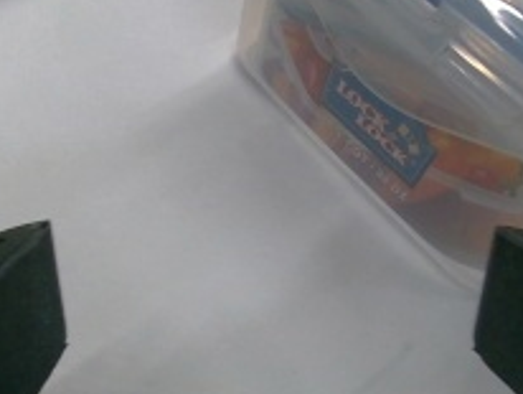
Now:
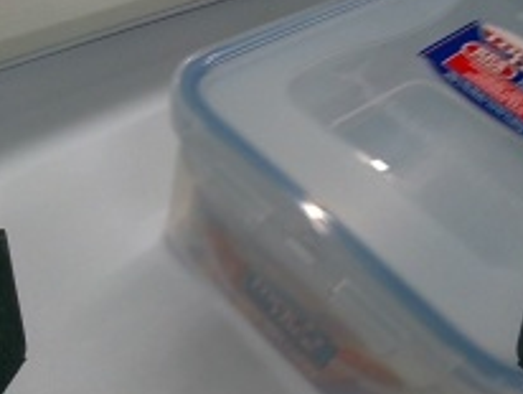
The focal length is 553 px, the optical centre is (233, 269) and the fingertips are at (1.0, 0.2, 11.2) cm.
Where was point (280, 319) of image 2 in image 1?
[367, 128]
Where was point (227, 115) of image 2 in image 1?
out of view
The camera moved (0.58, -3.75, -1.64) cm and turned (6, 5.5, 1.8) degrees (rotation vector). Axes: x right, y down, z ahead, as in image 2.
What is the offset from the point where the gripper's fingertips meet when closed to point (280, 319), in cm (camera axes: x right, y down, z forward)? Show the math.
Same point in image 1: (367, 128)
Lens distortion: small
Corrected for the turn = (367, 128) rotated by (-6, -5.5, -1.8) degrees = (306, 187)
Shift in y = 187 - 319 = -132 px
Pixels from centre = 187 - 269 = -82 px
Depth = (focal length * move down - pixels from centre * move ahead) / shift = (553 * (-3.75) - (-82) * (-1.64)) / (-132) = (-2073.75 - 134.48) / (-132) = -2208.23 / (-132) = 16.7 cm
Right of the camera = (x - centre x) * depth / focal length = (280 - 233) * 16.7 / 553 = 1.4 cm
Down from the camera = (y - centre y) * depth / focal length = (319 - 269) * 16.7 / 553 = 1.5 cm
Offset = (right, down, depth) - fingertips = (1.4, 1.5, 16.7) - (1.0, 0.2, 11.2) = (0.4, 1.3, 5.5) cm
Would the fingertips close on that exact spot? no
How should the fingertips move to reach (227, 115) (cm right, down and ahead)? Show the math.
Same point in image 1: out of view, so can't triangulate
Depth ~ 14.0 cm
Right of the camera = (x - centre x) * depth / focal length = (227 - 233) * 14.0 / 553 = -0.2 cm
Down from the camera = (y - centre y) * depth / focal length = (115 - 269) * 14.0 / 553 = -3.9 cm
Offset = (right, down, depth) - fingertips = (-0.2, -3.9, 14.0) - (1.0, 0.2, 11.2) = (-1.2, -4.1, 2.8) cm
Would the fingertips close on that exact spot? no
